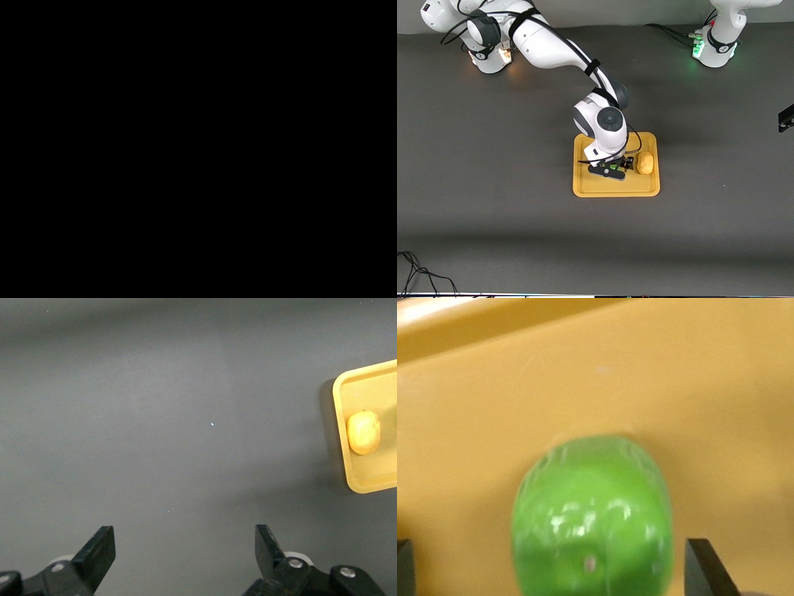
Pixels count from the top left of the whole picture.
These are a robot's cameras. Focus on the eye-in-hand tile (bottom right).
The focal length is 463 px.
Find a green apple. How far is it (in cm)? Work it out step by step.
Location: (592, 548)
Edges: (512, 538), (671, 531)
Span in the image = sqrt((671 - 512)^2 + (538 - 531)^2) = 159 px
True span ≈ 5.8 cm
Depth = focal length * true span / span in the image = 463 * 5.8 / 159 = 16.9 cm
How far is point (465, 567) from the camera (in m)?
0.230
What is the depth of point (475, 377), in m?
0.224
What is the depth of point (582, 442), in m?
0.208
